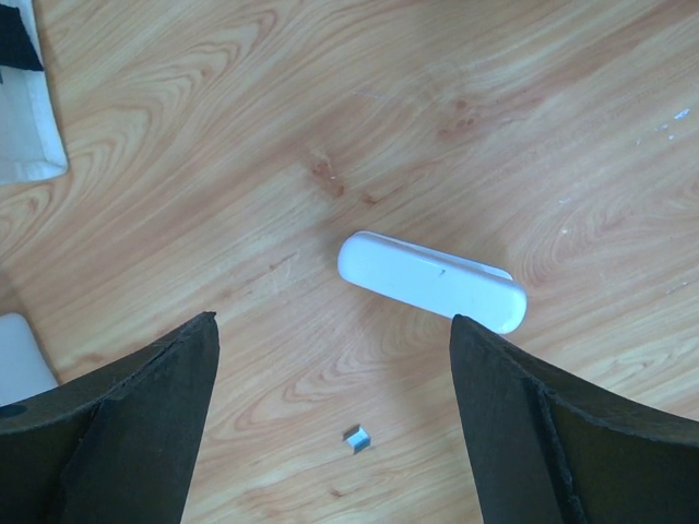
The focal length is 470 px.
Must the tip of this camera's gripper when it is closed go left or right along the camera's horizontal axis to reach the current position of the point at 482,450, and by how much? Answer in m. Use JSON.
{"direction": "right", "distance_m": 0.038}

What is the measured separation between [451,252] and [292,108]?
134mm

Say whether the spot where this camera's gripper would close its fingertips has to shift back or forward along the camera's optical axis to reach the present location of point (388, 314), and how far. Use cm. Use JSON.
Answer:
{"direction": "forward", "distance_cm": 16.0}

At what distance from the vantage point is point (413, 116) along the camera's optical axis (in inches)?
11.31

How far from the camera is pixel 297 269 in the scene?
0.309 m

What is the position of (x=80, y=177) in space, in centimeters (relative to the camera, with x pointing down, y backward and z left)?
(-5.7, -30.9, 18.0)

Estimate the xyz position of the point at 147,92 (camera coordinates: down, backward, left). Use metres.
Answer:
(-0.108, -0.296, 0.128)

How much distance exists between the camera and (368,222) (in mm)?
300

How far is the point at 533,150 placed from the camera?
28.5 centimetres

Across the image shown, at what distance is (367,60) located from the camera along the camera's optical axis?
28.4cm

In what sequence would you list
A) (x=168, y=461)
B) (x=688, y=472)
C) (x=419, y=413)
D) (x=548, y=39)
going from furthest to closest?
1. (x=419, y=413)
2. (x=548, y=39)
3. (x=168, y=461)
4. (x=688, y=472)

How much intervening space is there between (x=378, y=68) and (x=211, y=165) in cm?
12.0

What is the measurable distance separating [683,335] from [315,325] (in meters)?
0.232

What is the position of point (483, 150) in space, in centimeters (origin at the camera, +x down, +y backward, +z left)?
(-6.8, -28.7, -8.1)

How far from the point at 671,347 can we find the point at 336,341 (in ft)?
0.692

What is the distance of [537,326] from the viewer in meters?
0.303

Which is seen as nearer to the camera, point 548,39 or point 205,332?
point 205,332

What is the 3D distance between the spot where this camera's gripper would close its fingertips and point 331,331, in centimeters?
16.7

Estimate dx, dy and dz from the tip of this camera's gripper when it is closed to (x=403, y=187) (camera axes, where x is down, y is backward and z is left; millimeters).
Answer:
(-65, -146, -39)

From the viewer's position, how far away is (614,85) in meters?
0.276

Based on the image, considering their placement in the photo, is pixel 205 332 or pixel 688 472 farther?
pixel 205 332

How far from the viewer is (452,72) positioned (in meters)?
0.281

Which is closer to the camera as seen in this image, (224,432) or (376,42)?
(376,42)

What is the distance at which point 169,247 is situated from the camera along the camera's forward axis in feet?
1.026

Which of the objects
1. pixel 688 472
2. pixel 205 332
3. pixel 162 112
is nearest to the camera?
pixel 688 472

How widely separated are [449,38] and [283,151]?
11.9 centimetres

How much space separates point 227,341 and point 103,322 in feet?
0.298
